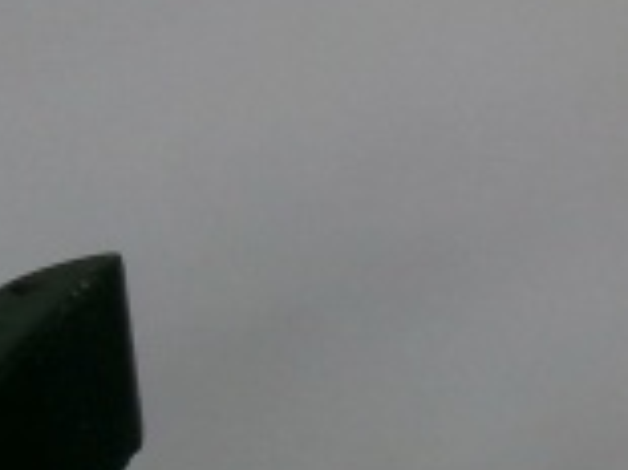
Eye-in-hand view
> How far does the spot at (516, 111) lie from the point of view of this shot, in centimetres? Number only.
23.4
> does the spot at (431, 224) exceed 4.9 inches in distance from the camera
Yep.
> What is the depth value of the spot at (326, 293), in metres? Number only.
0.193
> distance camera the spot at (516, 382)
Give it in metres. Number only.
0.174
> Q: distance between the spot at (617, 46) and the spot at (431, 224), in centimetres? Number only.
9.6
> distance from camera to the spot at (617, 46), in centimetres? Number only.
25.4
